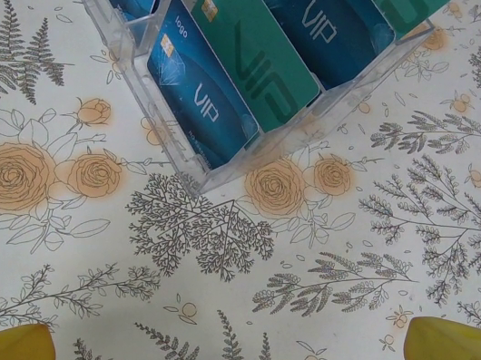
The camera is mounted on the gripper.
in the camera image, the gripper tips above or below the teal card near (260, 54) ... below
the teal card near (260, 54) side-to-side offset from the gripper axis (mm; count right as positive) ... 16
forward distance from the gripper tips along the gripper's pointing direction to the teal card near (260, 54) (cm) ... 11.6
